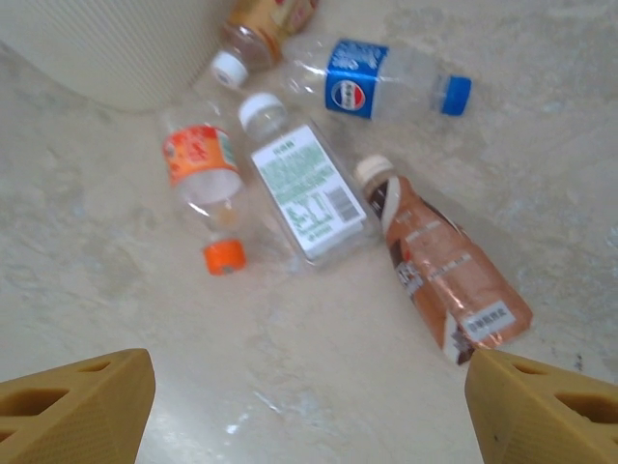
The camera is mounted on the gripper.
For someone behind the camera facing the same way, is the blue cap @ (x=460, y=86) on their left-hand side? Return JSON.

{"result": "no"}

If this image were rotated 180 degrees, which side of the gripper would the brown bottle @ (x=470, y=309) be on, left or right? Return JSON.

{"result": "left"}

